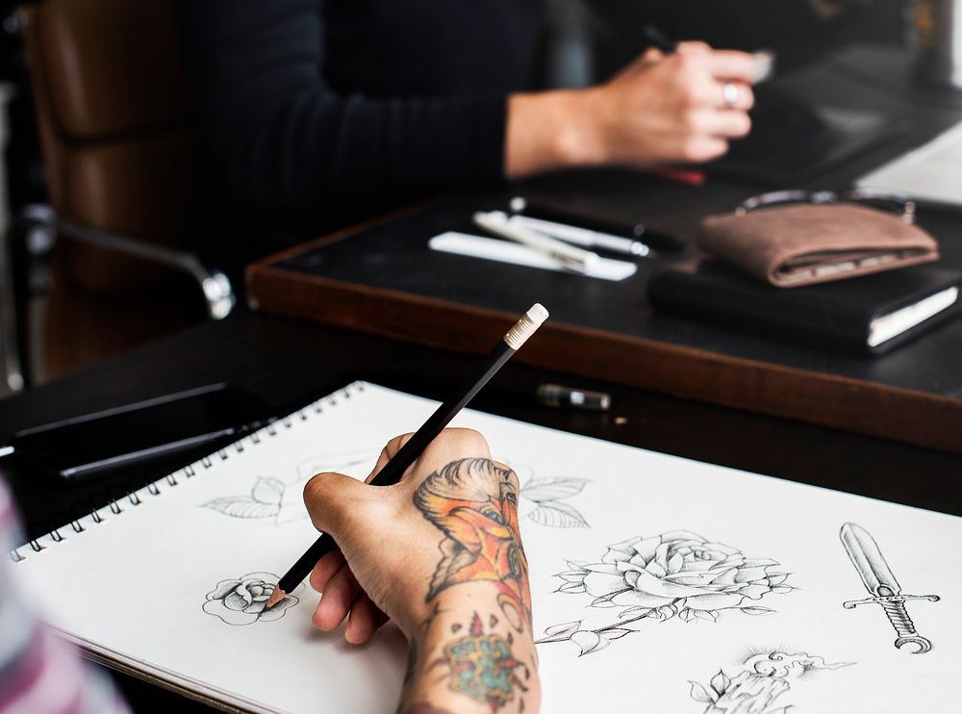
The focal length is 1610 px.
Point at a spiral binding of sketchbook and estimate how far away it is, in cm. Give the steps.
Pixel: (183, 473)
Edge pixels: (12, 557), (362, 384)
Apparent size = sqrt((362 - 12)**2 + (557 - 384)**2) = 390 px
Physical size ~ 18.8 cm
Depth = focal length * physical size / apparent size = 1610 * 18.8 / 390 = 77.6 cm
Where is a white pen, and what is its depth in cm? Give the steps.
Pixel: (582, 236)
Edge pixels: (508, 218), (650, 251)
Apparent size = sqrt((650 - 508)**2 + (251 - 218)**2) = 146 px
Physical size ~ 9.6 cm
Depth = focal length * physical size / apparent size = 1610 * 9.6 / 146 = 105.9 cm
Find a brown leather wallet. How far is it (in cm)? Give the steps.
Pixel: (815, 242)
Edge pixels: (696, 240), (938, 243)
Apparent size = sqrt((938 - 696)**2 + (243 - 240)**2) = 242 px
Physical size ~ 13.6 cm
Depth = focal length * physical size / apparent size = 1610 * 13.6 / 242 = 90.5 cm
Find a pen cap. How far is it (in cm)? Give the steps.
Pixel: (572, 397)
Edge pixels: (538, 393), (610, 403)
Apparent size = sqrt((610 - 538)**2 + (403 - 393)**2) = 73 px
Physical size ~ 3.9 cm
Depth = focal length * physical size / apparent size = 1610 * 3.9 / 73 = 86.0 cm
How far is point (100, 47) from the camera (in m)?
1.420
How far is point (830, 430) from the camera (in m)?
0.839
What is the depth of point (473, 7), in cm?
143.2
